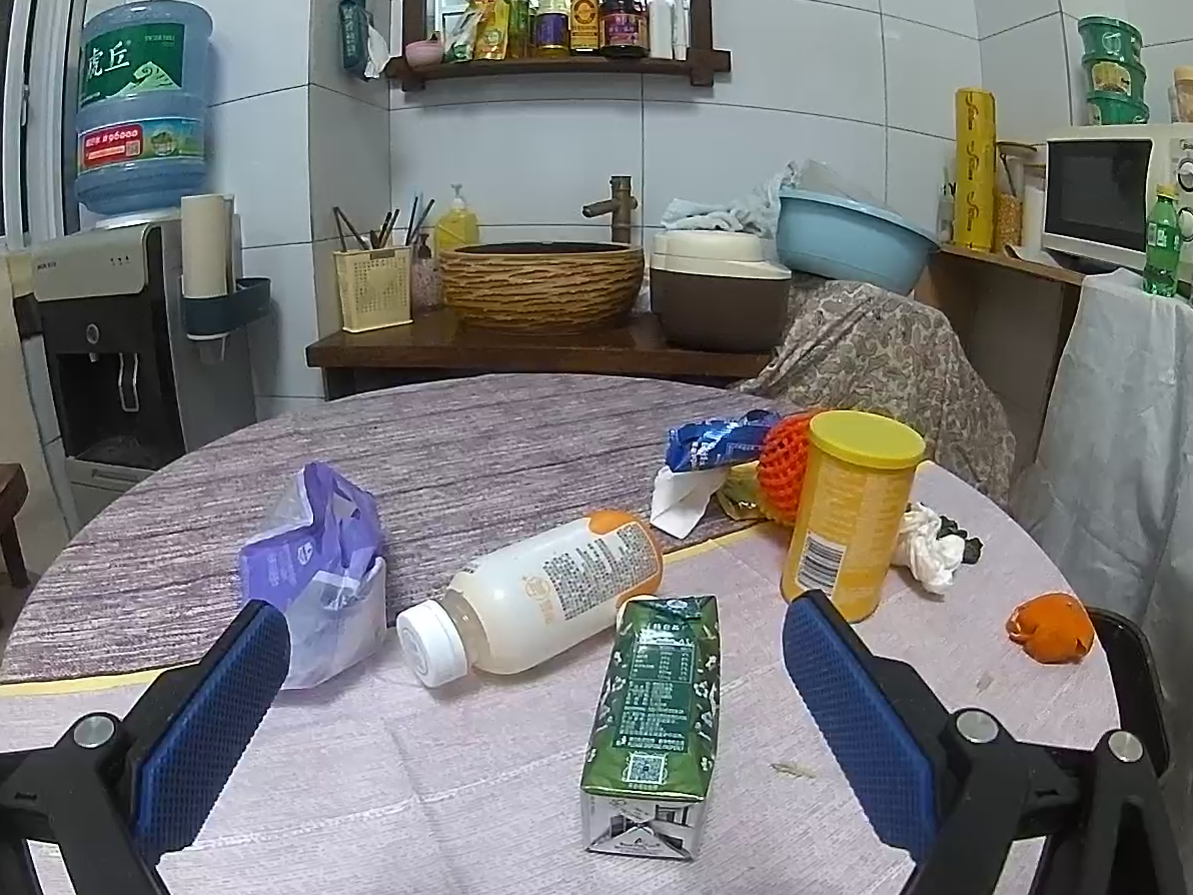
If someone pokes the left side of the crumpled tissue from the camera's perspective, does it slide farther or closer with respect to the blue wrapper?
farther

To carry the crumpled tissue over to the white plastic bottle near 534,601, should the arm head toward the right side of the frame?
no

If my eyes are on the yellow canister and I'm where the camera is, should I glance right or left to spot the white plastic bottle near 534,601?
left

Suppose the lens faces south horizontally: is the yellow canister more to the east or west of the image centre?
west

